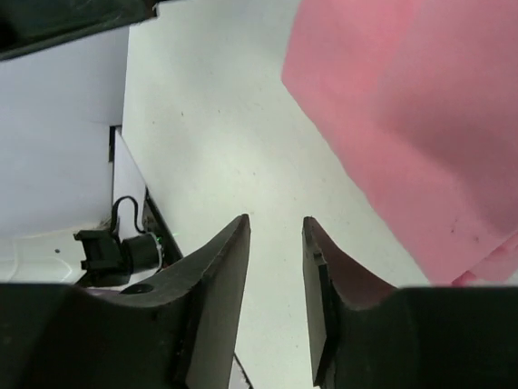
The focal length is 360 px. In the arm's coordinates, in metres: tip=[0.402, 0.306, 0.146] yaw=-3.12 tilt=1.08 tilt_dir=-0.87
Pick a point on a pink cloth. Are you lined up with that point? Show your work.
Pink cloth: pixel (434, 70)
Spot straight below the gripper: (403, 199)
Error right in the picture ≈ 0.016 m
Error up in the picture ≈ 0.073 m
Picture right, in the arm's axes = (cos(yaw), sin(yaw)) = (cos(-3.12), sin(-3.12)) = (-1.000, -0.022)
Picture up, in the arm's axes = (-sin(yaw), cos(yaw)) = (0.022, -1.000)
Move = error right × picture right + error up × picture up = 0.016 × (-1.000, -0.022) + 0.073 × (0.022, -1.000) = (-0.014, -0.073) m
Target = tip + move = (0.402, 0.306) + (-0.014, -0.073) = (0.388, 0.233) m
Length of the move = √((-0.014)² + (-0.073)²) = 0.074 m
Lined up (within 0.02 m)? 0.074 ≥ 0.02, so no
